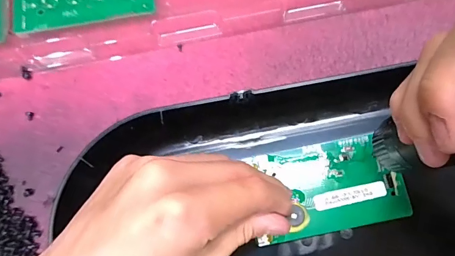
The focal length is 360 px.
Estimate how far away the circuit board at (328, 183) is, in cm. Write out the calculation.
Endpoints: (257, 239), (412, 208)
Real size ~ 10.7 cm
Size in the image = sqrt((412 - 257)**2 + (239 - 208)**2) = 158 px
Depth = focal length * real size / size in the image = 360 * 10.7 / 158 = 24.4 cm
